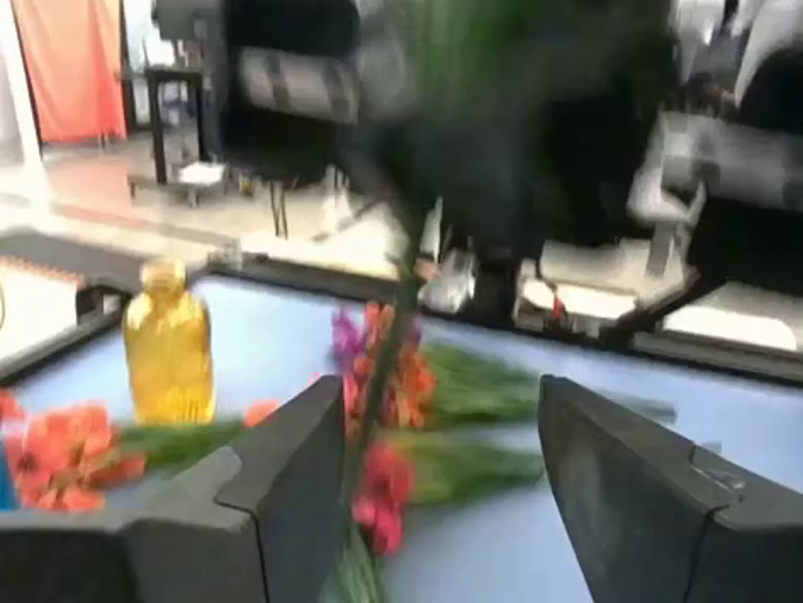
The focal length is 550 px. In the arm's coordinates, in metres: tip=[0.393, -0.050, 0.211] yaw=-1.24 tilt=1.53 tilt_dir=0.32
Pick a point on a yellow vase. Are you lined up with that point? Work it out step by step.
Yellow vase: pixel (168, 323)
Going straight down, the gripper lands: below the image
Error right in the image ≈ -0.162 m
Error up in the image ≈ 0.271 m
Image right, in the arm's axes = (cos(yaw), sin(yaw)) = (cos(-1.24), sin(-1.24)) = (0.325, -0.946)
Image up, in the arm's axes = (-sin(yaw), cos(yaw)) = (0.946, 0.325)
Move = error right × image right + error up × image up = -0.162 × (0.325, -0.946) + 0.271 × (0.946, 0.325) = (0.204, 0.241) m
Goal = tip + move = (0.393, -0.050) + (0.204, 0.241) = (0.597, 0.191) m
Distance to move = √(0.204² + 0.241²) = 0.316 m
Lined up (within 0.02 m)? 0.316 ≥ 0.02, so no
